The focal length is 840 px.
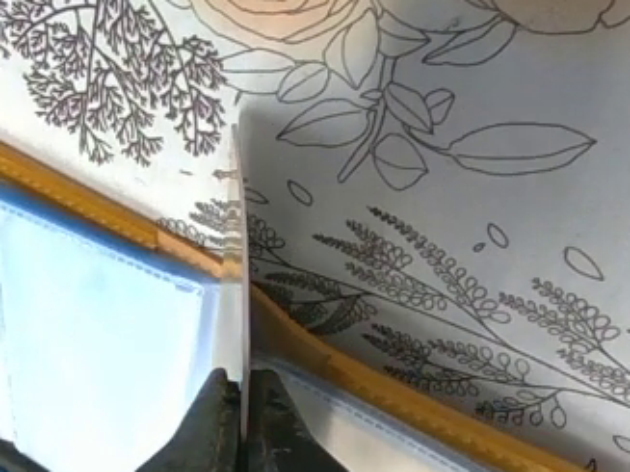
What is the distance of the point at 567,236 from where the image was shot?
0.13 meters

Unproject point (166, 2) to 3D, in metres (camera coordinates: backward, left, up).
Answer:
(-0.137, 0.025, 0.038)

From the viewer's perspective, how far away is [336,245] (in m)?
0.15

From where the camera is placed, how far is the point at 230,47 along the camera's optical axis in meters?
0.14

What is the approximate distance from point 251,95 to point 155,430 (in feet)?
0.31

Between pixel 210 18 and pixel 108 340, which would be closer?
pixel 210 18

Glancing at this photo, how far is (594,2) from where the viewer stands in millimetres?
107

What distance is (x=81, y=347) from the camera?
0.627ft

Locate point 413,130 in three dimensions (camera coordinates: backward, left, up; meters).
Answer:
(-0.129, -0.015, 0.016)

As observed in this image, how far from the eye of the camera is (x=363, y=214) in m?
0.14

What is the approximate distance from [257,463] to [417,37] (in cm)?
6.3

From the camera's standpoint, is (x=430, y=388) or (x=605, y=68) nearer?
(x=605, y=68)

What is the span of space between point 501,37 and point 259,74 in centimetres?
4.0

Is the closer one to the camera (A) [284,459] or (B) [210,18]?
(A) [284,459]

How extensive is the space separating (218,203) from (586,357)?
2.74 inches

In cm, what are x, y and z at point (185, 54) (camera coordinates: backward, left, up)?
(-14.1, 2.2, 3.0)

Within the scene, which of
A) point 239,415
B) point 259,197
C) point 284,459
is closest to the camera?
point 284,459

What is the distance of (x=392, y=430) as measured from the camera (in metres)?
0.16

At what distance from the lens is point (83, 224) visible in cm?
17.5

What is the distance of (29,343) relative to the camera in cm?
20.0

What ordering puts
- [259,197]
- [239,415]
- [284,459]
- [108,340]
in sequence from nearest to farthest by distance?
[284,459], [239,415], [259,197], [108,340]

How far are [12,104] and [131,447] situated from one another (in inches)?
3.49
